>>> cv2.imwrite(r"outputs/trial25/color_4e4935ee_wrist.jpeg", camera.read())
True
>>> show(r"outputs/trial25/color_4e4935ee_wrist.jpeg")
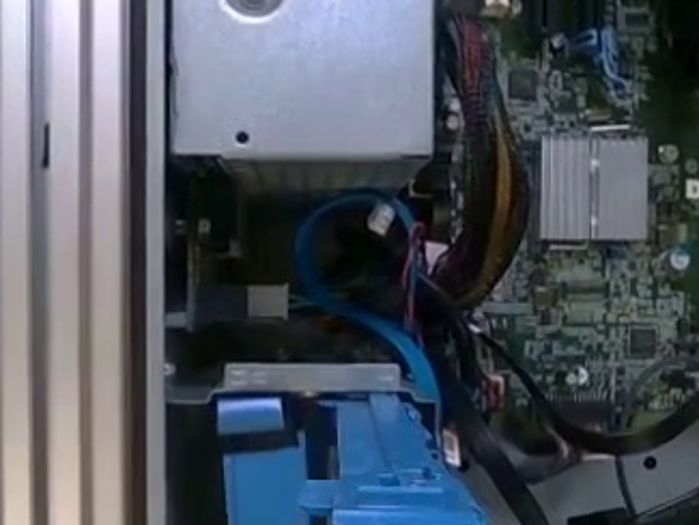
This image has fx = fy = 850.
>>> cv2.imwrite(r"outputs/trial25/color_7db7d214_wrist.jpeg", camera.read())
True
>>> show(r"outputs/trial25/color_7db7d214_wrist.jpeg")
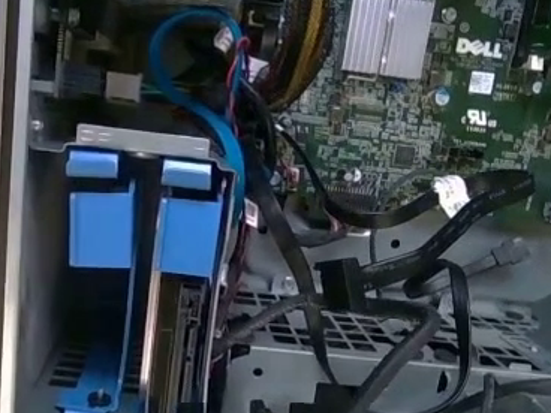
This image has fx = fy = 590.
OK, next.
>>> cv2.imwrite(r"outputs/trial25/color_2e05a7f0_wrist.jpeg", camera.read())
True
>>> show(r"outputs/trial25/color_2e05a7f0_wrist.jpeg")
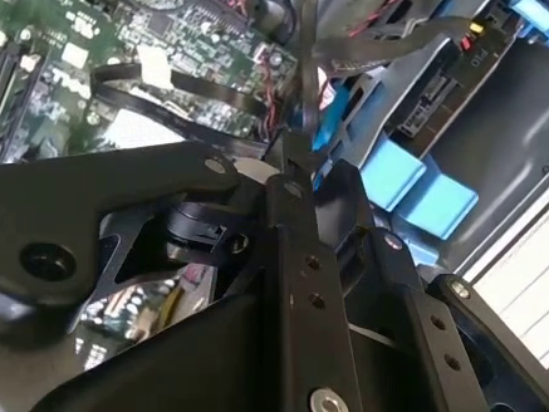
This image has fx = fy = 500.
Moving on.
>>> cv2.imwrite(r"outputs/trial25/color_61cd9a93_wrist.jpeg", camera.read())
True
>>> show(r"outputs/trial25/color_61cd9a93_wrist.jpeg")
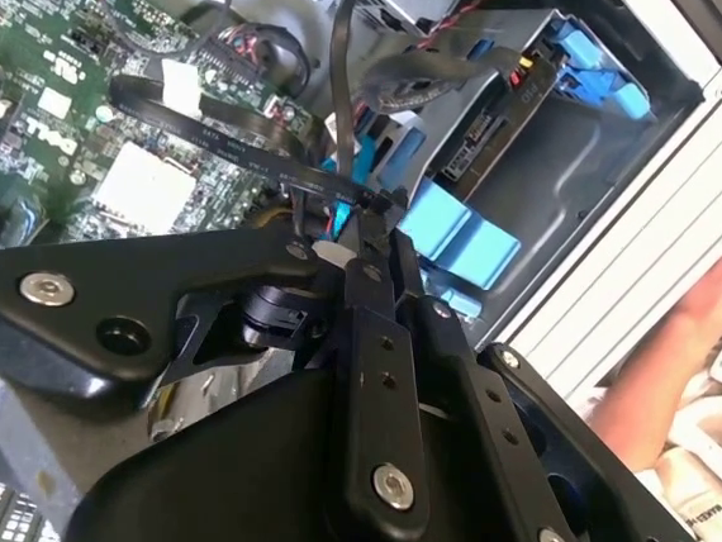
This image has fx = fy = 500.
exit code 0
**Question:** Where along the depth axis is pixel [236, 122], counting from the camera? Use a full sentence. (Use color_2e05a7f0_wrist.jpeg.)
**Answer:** The distance from the camera to pixel [236, 122] is 335 mm.

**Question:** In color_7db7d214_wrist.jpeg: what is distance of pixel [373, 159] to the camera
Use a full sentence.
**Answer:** The range from the camera to pixel [373, 159] is 347 mm.

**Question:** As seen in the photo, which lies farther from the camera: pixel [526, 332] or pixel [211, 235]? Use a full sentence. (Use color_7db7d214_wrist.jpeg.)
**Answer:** Given pixel [526, 332] and pixel [211, 235], the farther one from the lens is pixel [526, 332].

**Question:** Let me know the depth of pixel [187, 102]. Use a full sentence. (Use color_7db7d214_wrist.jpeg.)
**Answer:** In camera coordinates, pixel [187, 102] has a depth of 251 mm.

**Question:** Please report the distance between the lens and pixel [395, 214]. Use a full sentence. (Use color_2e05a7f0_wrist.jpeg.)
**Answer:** Pixel [395, 214] sits 225 mm from the camera.

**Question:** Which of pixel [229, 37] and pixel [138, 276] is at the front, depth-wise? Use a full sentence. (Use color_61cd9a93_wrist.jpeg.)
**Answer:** Pixel [229, 37] and pixel [138, 276] differ in depth, and the closer of them is pixel [138, 276].

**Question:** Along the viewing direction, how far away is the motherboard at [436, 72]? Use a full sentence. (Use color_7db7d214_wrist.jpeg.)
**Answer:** In camera coordinates, the motherboard at [436, 72] has a depth of 340 mm.

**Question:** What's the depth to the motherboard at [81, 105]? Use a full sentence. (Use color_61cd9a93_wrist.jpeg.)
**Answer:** Looking through the camera, the motherboard at [81, 105] is about 272 mm away.

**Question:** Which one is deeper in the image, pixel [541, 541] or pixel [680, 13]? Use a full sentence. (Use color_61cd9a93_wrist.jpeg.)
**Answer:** Given pixel [680, 13] and pixel [541, 541], the farther one from the lens is pixel [680, 13].

